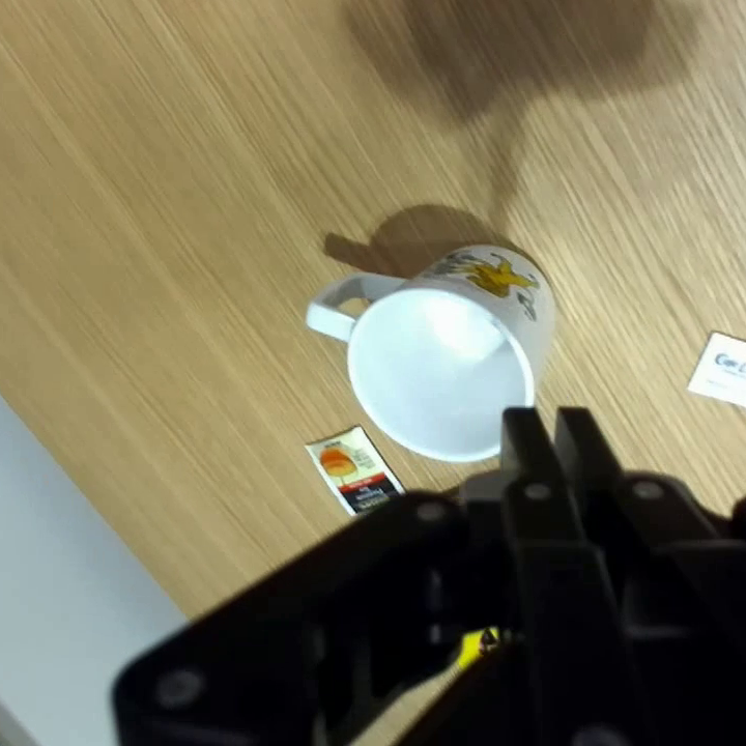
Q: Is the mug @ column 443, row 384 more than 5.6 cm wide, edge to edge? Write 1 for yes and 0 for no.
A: 1
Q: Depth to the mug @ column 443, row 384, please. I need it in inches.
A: 16.2 in
